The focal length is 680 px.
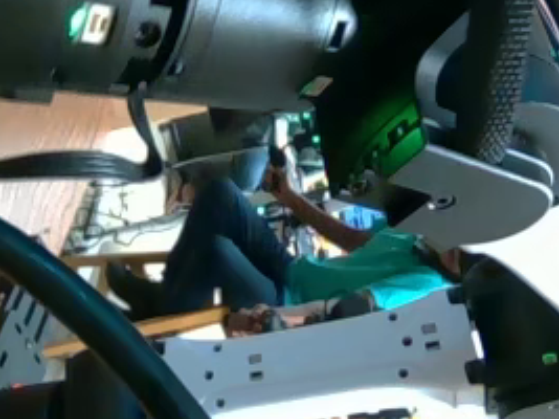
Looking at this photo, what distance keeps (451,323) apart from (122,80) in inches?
12.06

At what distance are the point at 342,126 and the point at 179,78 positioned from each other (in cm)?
4.5

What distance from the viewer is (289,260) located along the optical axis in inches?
85.85

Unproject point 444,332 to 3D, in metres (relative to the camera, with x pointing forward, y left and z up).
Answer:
(0.392, -0.095, -0.071)

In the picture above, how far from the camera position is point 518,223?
0.579 ft

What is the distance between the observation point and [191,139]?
11.422 ft

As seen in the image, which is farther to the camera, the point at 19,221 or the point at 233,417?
the point at 19,221

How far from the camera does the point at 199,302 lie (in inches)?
76.90

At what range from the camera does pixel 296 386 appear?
15.47 inches

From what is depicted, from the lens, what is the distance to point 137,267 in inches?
89.01

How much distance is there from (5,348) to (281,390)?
0.25 m

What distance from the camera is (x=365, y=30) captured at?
0.15 meters

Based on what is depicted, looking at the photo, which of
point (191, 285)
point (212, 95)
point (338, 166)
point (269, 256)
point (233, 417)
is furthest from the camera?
point (269, 256)

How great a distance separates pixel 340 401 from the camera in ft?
1.28

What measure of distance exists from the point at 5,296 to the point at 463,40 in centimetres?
50.9

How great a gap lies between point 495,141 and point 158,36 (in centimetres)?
7.7

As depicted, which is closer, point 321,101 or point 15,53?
point 15,53

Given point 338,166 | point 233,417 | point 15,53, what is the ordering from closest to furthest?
point 15,53
point 338,166
point 233,417

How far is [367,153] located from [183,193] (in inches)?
131.37

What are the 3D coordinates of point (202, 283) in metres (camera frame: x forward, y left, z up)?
(1.963, 0.225, -0.215)

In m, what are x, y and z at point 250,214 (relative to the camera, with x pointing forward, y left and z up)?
(2.096, 0.092, -0.017)

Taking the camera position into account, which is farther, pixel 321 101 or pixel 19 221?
pixel 19 221

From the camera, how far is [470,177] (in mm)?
157
